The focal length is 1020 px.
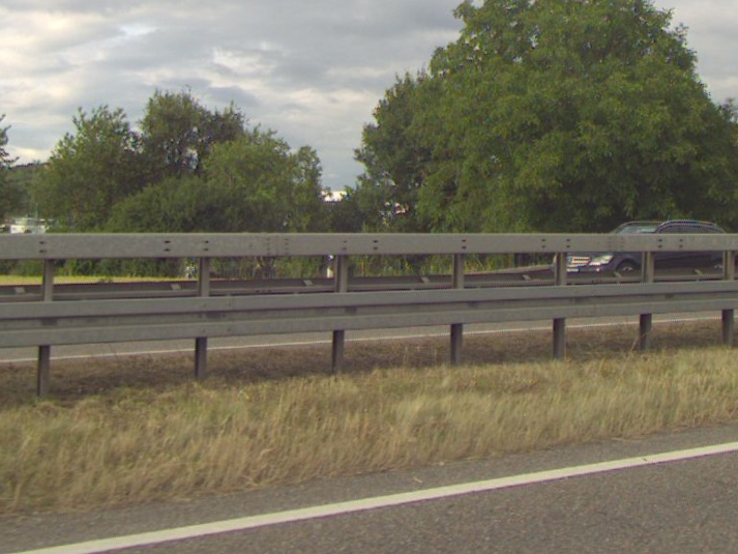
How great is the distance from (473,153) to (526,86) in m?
5.47

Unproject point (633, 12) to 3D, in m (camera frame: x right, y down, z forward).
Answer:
(9.45, -9.10, 36.45)

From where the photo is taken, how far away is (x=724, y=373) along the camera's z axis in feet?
27.3

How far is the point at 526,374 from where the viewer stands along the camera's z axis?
840 cm

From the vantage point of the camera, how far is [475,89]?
35822 millimetres

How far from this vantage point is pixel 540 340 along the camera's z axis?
36.0 ft

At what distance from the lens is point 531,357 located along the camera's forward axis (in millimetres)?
9261

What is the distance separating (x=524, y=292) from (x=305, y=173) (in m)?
49.6

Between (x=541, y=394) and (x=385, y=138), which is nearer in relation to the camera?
(x=541, y=394)

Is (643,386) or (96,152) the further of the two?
(96,152)

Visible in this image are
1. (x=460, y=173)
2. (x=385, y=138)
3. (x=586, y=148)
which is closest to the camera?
(x=586, y=148)

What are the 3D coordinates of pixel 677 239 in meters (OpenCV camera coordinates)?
(3.37, -0.41, 11.38)

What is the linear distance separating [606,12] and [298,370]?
1211 inches

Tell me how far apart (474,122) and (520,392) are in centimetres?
2794

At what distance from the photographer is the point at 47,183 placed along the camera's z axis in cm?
6561

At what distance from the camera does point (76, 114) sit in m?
67.0

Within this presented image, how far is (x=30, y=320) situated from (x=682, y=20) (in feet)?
119

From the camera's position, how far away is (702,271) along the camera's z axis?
40.5 feet

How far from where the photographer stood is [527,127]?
38349 millimetres

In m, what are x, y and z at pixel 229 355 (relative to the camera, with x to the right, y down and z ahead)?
(-1.29, 0.69, 9.38)

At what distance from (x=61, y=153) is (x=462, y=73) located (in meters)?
36.8

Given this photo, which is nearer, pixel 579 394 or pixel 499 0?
pixel 579 394

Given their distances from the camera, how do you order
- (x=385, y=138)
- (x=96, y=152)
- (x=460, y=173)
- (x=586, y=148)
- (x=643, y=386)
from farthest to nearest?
(x=96, y=152) → (x=385, y=138) → (x=460, y=173) → (x=586, y=148) → (x=643, y=386)
